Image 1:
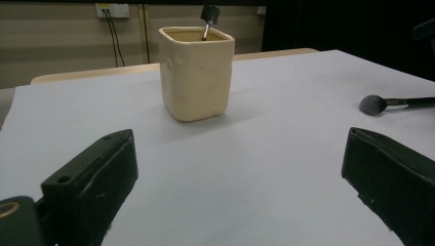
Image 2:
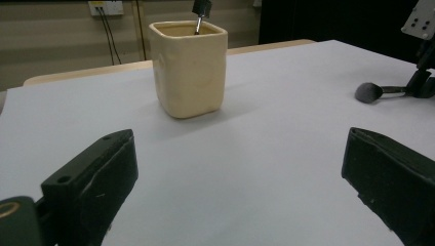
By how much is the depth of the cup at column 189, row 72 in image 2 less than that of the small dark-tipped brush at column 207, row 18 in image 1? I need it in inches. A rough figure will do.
2 inches
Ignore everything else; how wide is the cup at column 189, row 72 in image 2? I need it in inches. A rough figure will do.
4 inches
